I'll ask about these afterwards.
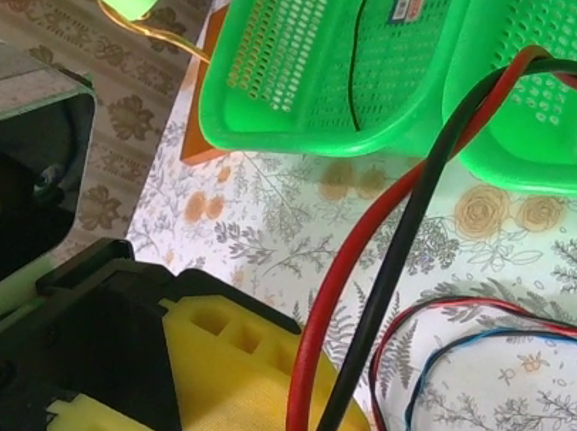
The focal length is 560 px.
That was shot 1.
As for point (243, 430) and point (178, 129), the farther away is point (178, 129).
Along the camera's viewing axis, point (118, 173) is 0.821 metres out.
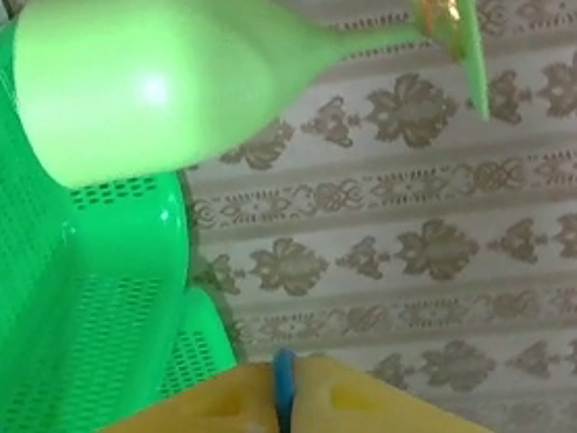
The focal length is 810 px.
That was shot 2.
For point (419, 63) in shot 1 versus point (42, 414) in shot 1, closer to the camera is point (42, 414) in shot 1.
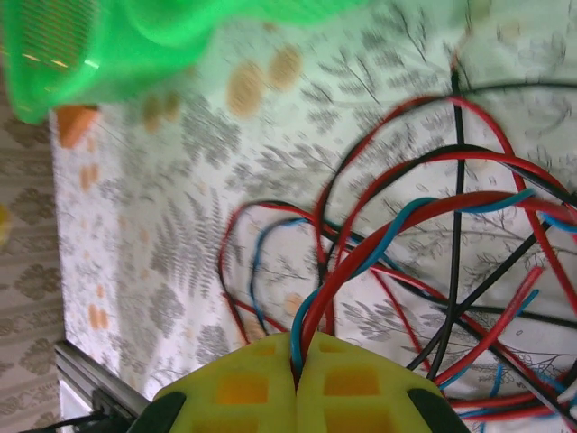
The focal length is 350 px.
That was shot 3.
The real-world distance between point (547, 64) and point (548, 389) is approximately 0.135 metres.
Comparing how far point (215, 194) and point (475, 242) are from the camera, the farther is point (215, 194).
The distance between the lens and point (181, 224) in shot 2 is 0.671 metres.
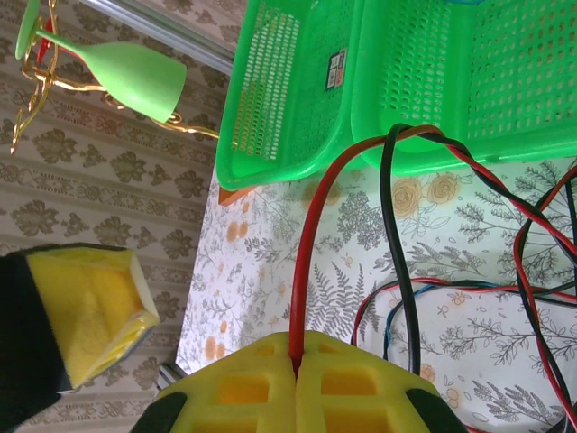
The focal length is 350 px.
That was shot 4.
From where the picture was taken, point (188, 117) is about 0.823 metres away.
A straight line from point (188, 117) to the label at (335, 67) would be 0.459 metres long.
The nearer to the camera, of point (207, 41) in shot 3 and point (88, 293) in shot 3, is point (207, 41) in shot 3.
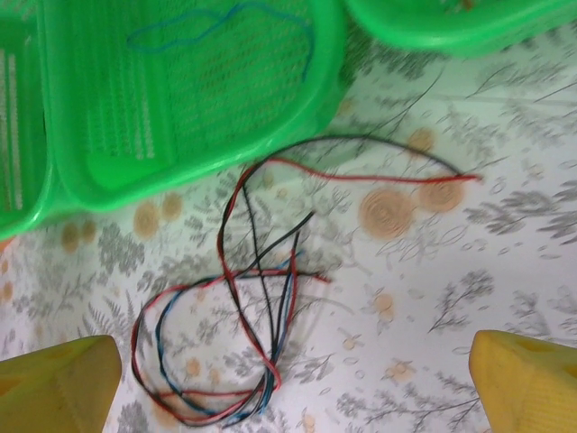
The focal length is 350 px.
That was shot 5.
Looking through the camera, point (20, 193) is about 0.485 metres away.
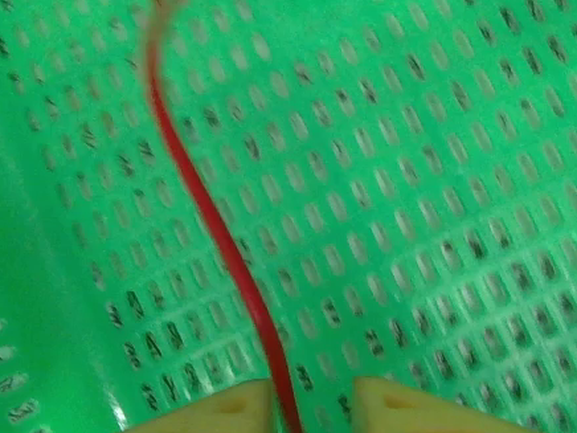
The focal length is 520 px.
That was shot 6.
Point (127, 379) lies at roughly 0.137 metres from the camera.
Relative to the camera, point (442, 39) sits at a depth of 0.130 metres.
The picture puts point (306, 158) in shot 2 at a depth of 0.683 metres.
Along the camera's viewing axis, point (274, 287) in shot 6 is 0.134 metres out.
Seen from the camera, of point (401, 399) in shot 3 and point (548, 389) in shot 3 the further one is point (548, 389) in shot 3.
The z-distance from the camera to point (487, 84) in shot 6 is 0.128 metres.
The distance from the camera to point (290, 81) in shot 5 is 0.303 metres.
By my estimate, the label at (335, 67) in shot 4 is 0.477 metres from the camera.
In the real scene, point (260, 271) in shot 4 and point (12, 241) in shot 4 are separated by 0.465 metres, point to point.
